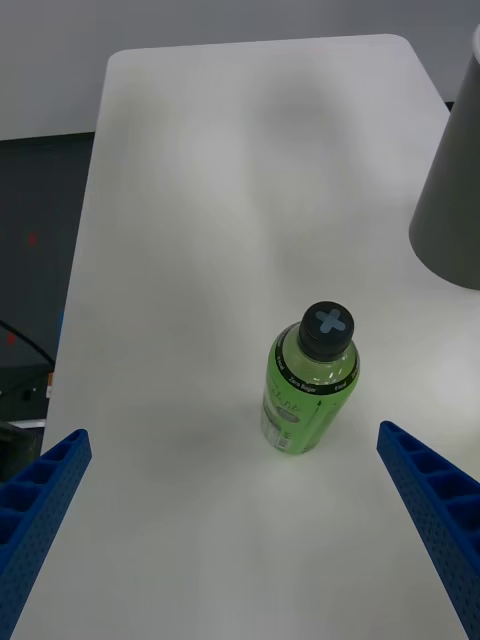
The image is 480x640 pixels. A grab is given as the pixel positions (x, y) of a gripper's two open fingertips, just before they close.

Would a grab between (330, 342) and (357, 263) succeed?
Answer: No

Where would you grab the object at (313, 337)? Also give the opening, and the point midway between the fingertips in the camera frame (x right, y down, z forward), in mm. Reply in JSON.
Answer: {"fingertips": [[264, 348], [365, 332]], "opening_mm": 67, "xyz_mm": [51, 11, 252]}

